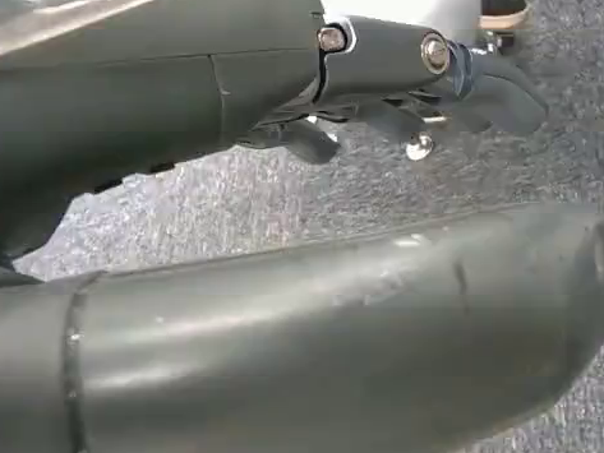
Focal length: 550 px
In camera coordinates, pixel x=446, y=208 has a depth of 33 in.
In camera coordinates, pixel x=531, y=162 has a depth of 31 in.
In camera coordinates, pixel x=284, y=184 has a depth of 43 in.
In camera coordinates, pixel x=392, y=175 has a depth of 37 in.
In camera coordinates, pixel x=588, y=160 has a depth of 29 in.
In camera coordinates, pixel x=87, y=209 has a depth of 59 in.
